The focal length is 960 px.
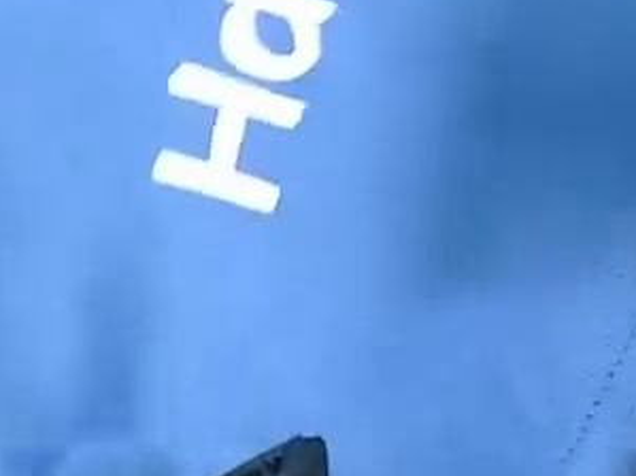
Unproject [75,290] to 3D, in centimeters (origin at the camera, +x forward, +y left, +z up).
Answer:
(17.2, 4.2, -0.9)

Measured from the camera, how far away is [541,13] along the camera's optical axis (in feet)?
0.485

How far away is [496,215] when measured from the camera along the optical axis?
159 mm

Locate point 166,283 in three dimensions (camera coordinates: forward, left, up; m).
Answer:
(0.171, 0.026, -0.008)

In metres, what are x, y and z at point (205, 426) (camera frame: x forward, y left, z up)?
(0.179, 0.021, -0.035)

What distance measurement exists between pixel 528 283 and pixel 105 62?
0.259ft

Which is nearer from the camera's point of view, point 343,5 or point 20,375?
point 343,5

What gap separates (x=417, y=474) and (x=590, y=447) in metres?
0.033

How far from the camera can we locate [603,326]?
16.4cm

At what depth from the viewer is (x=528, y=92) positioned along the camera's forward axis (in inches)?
5.98

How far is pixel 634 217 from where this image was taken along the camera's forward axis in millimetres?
157

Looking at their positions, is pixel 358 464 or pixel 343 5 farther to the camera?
pixel 358 464

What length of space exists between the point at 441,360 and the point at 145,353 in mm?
54

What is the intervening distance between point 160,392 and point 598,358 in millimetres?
80

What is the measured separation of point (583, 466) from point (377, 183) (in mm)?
67

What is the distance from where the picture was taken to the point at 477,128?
155mm

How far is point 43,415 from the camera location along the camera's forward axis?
7.12 inches

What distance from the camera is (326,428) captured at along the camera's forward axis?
0.579 feet

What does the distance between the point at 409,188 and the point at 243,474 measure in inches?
2.34

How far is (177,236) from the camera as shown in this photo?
16.8 centimetres

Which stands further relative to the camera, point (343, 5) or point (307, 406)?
point (307, 406)
